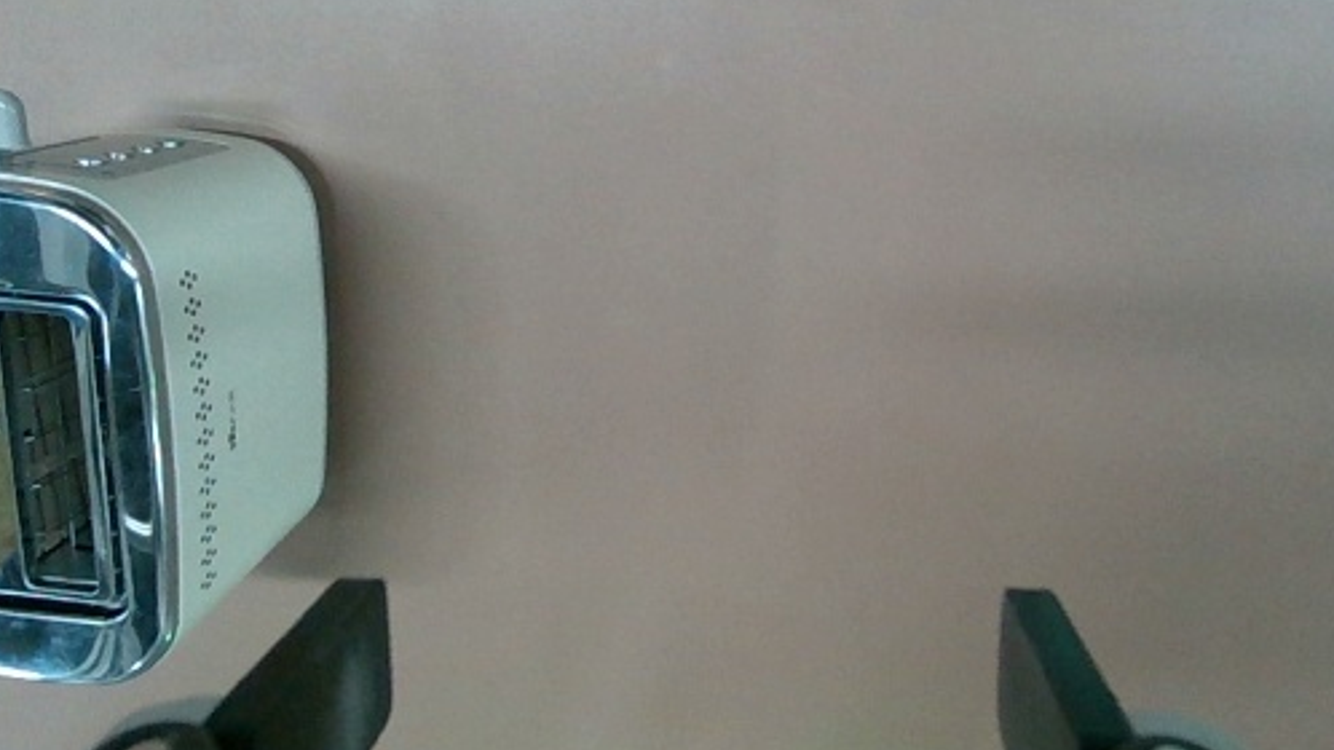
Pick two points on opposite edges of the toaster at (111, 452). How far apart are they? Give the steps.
True size ≈ 27.0 cm
Endpoints: (111, 137), (111, 681)
Size in the image = 681 - 137 = 544 px
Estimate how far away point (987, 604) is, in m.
0.655
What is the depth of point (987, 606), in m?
0.655
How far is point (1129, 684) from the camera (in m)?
0.662
